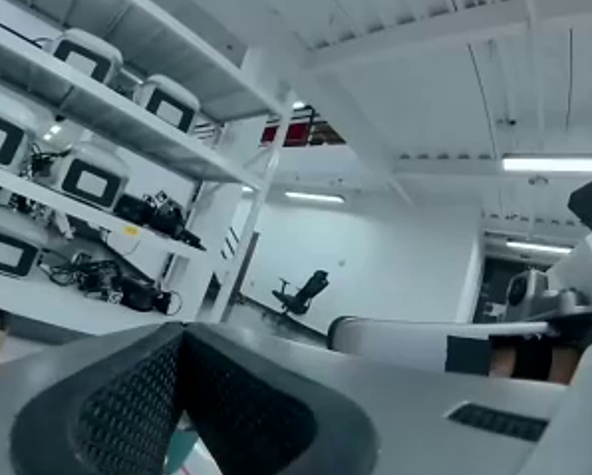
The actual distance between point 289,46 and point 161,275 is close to 202 cm.
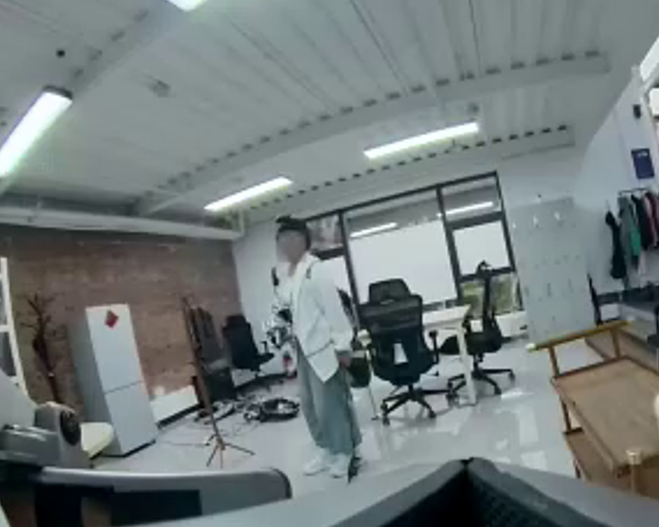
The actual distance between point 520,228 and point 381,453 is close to 323 cm.
